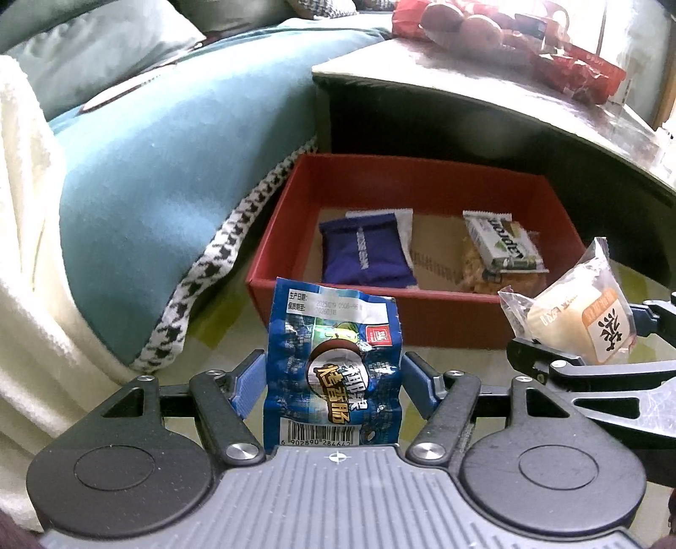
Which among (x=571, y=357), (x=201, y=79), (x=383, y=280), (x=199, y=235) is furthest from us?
(x=201, y=79)

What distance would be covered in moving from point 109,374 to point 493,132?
1.366 feet

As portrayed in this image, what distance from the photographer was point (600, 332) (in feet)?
0.386

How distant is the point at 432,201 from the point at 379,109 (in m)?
0.122

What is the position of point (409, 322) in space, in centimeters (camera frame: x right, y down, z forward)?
(5.1, 1.9, 22.4)

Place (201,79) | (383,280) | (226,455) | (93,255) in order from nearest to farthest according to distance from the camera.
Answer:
1. (226,455)
2. (93,255)
3. (383,280)
4. (201,79)

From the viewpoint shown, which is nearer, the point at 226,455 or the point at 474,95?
the point at 226,455

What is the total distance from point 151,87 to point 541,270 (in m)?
0.530

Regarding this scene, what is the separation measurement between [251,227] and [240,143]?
77 mm

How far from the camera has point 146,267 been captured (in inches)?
7.41

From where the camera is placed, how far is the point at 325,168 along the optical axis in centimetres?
32.7

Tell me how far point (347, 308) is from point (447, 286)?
0.160 m

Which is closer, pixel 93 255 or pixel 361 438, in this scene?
pixel 361 438

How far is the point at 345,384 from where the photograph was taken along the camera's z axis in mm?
137

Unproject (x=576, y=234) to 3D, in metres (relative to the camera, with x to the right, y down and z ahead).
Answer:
(0.215, -0.055, 0.228)

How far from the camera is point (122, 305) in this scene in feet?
0.603

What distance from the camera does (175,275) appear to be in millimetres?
201

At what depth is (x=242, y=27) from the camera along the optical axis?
2.427ft

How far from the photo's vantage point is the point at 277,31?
563mm

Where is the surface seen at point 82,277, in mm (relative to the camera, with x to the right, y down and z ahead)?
(-166, -12, 161)

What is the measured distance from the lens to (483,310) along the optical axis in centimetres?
20.7

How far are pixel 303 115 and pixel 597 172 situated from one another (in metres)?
0.333

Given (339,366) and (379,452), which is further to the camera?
(339,366)
